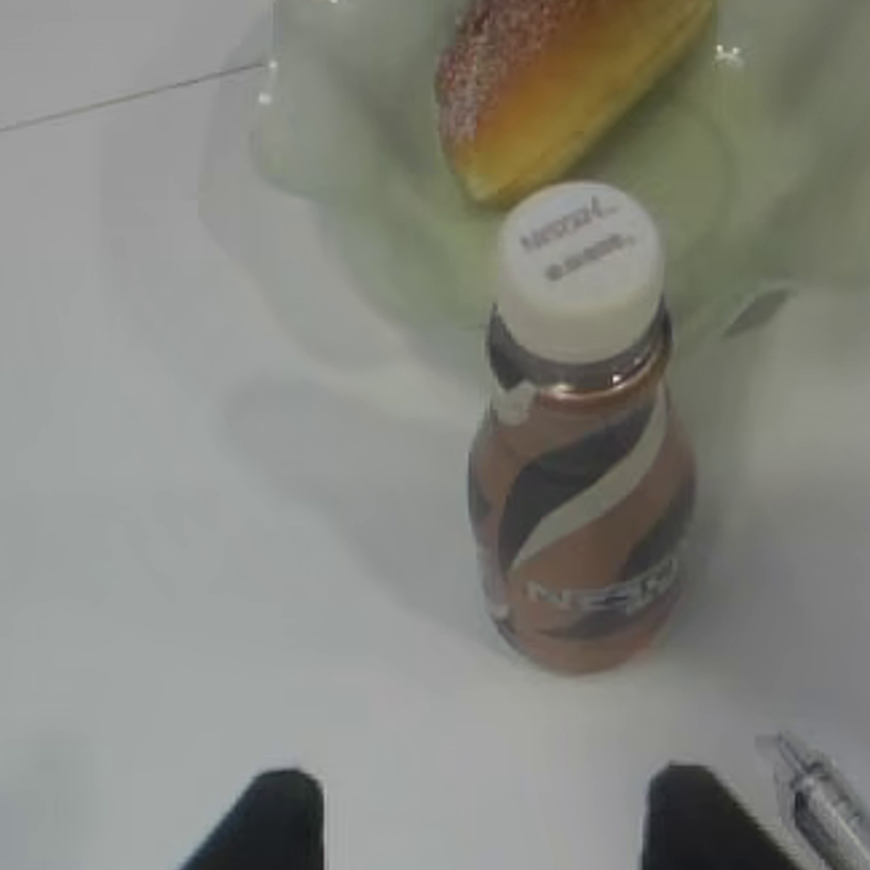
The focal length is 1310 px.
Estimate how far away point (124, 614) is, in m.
0.400
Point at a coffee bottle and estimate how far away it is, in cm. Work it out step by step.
Pixel: (582, 459)
Edge pixels: (483, 426), (681, 426)
Span in the image = 681 - 483 = 198 px
Real span ≈ 4.4 cm
Distance = focal length · real span / span in the image = 1310 · 4.4 / 198 = 29.1 cm
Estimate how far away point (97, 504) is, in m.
0.417
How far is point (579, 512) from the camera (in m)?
0.293
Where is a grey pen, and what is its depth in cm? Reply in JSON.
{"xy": [825, 815], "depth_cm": 34.6}
